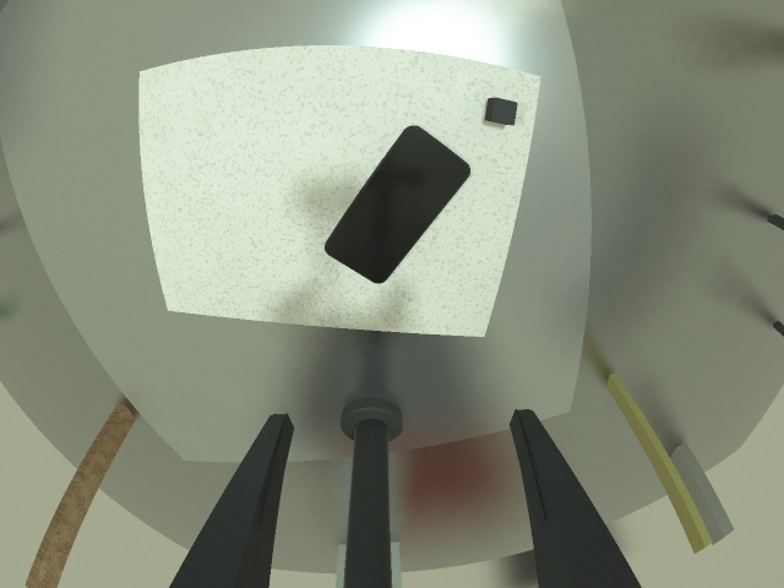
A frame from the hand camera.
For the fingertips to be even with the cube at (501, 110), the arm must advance 8.6 inches.
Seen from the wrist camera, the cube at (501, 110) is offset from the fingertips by 3.5 inches to the right.
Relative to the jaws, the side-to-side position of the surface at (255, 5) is 5.2 inches to the left.
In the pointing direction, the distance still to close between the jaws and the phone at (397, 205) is 8.8 inches.
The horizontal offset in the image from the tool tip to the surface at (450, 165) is 1.9 inches to the right.
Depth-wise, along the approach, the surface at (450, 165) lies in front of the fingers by 8.9 inches.
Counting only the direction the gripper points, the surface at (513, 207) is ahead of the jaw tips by 9.2 inches.
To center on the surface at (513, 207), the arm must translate right.
